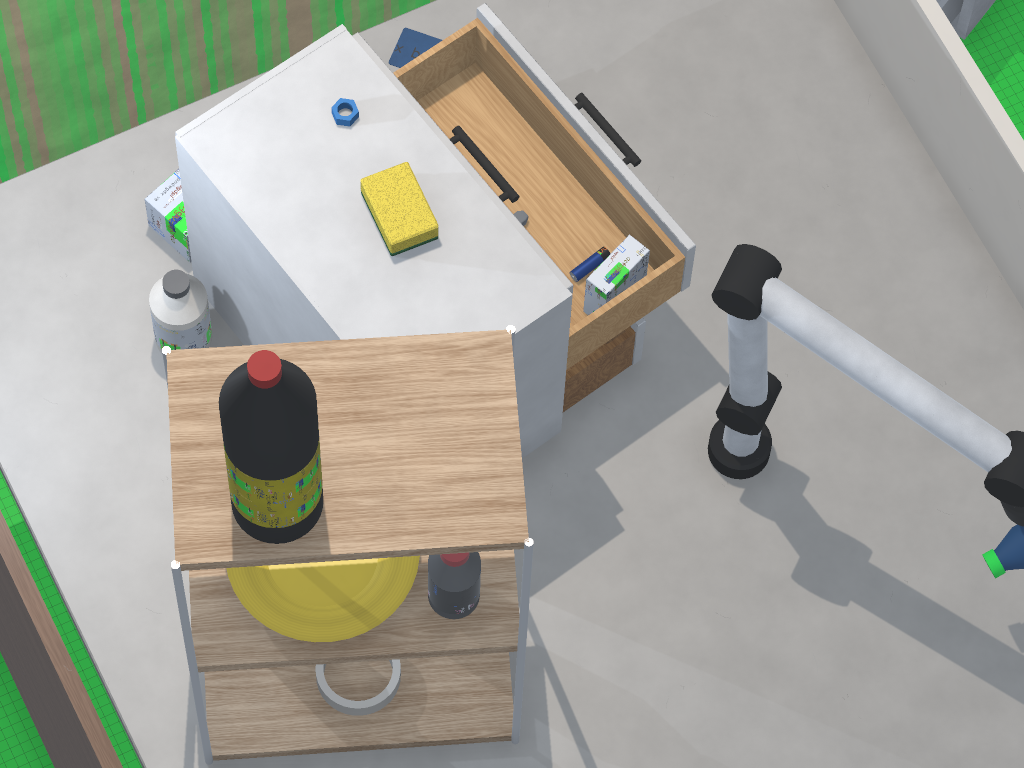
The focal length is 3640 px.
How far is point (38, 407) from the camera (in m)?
4.15
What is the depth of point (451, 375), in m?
3.53
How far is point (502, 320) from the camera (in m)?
3.81
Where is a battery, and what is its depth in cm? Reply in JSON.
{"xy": [589, 264], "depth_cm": 407.9}
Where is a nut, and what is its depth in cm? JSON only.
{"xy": [345, 105], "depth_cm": 390.2}
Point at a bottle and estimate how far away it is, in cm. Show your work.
Position in the image: (454, 583)
Edges: (428, 585), (479, 585)
Size in pixels = 479 − 428 = 51 px
Physical size ≈ 5.1 cm
Distance = focal length × physical size ÷ size in pixels = 3640 × 5.1 ÷ 51 = 364.0 cm
